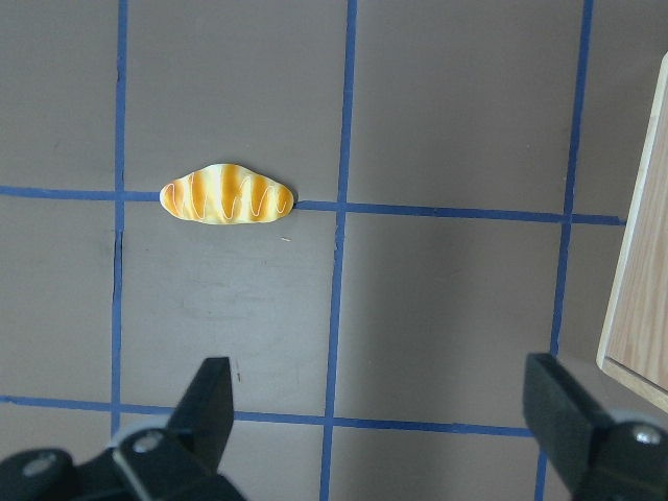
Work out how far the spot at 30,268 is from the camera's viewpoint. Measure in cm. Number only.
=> 51.3
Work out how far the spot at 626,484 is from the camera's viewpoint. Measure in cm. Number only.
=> 7.8
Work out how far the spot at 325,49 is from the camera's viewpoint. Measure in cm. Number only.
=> 48.5
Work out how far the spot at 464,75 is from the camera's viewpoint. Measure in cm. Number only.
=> 48.4
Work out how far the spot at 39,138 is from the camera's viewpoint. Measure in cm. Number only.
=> 50.0
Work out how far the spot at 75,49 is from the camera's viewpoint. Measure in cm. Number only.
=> 49.1
